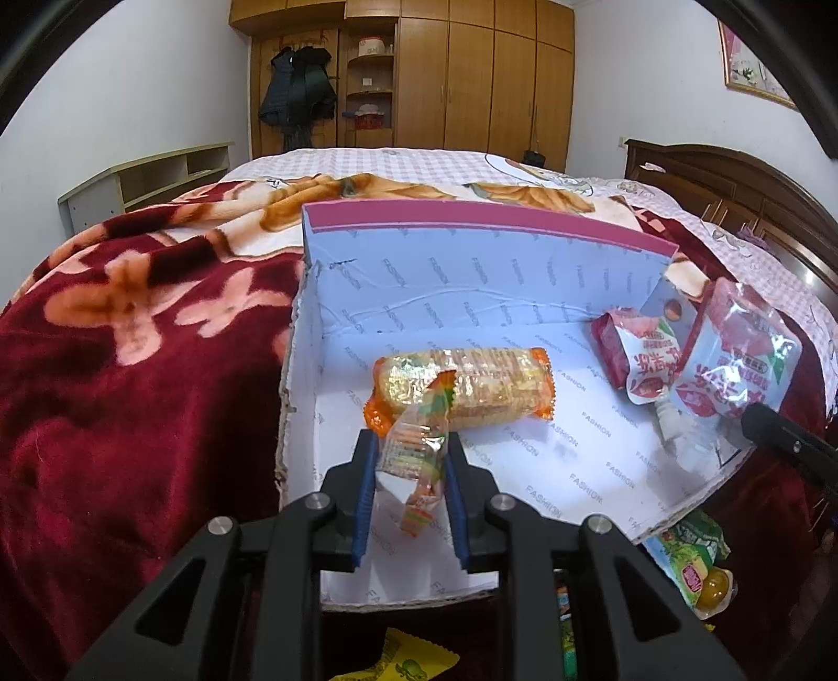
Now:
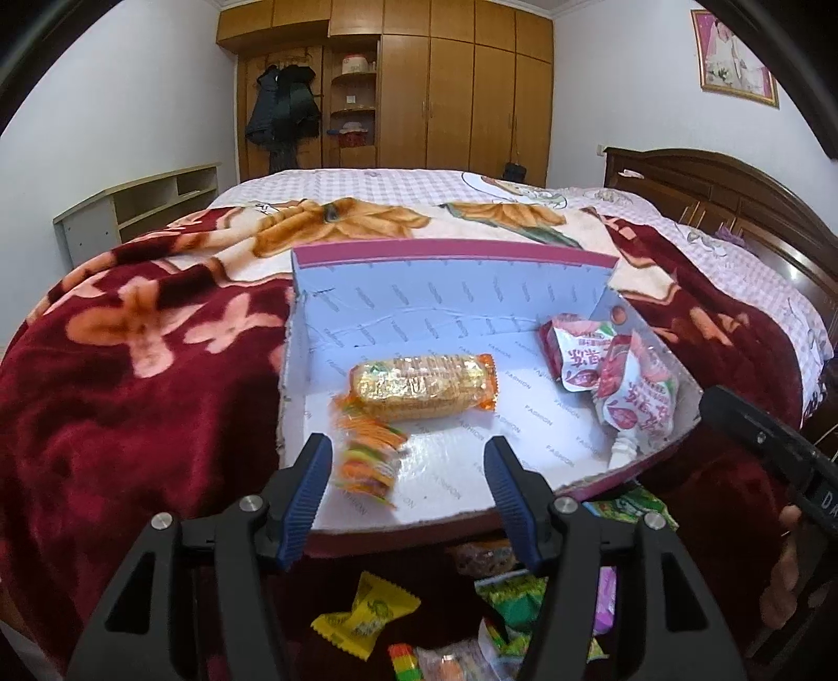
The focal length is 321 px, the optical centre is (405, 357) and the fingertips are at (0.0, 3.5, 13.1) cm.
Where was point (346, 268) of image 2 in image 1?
[372, 234]
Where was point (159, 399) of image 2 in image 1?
[140, 394]
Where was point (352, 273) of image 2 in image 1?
[380, 240]
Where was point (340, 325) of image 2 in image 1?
[361, 305]
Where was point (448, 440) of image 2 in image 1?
[496, 456]
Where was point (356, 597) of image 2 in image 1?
[382, 658]
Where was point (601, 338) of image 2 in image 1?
[662, 339]
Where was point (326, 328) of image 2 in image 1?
[344, 309]
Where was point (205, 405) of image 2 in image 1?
[191, 404]
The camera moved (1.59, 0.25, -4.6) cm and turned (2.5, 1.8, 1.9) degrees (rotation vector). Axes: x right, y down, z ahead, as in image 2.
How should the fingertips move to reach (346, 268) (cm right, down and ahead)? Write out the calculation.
Same point in image 1: (372, 234)
Lens distortion: too large to triangulate
Depth ≈ 20.9 cm
Right of the camera ≈ -4.0 cm
Down from the camera ≈ -6.0 cm
From the fingertips = (right, down, depth) − fingertips = (-4.0, -6.0, 20.9) − (0.0, 3.5, 13.1) = (-4.0, -9.5, 7.8) cm
Between the fingers? no
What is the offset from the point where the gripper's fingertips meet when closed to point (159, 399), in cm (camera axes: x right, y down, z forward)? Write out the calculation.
Same point in image 1: (140, 394)
Lens distortion: too large to triangulate
Depth ≈ 18.5 cm
Right of the camera ≈ -18.2 cm
Down from the camera ≈ 3.1 cm
From the fingertips = (right, down, depth) − fingertips = (-18.2, 3.1, 18.5) − (0.0, 3.5, 13.1) = (-18.2, -0.4, 5.4) cm
Between the fingers? no
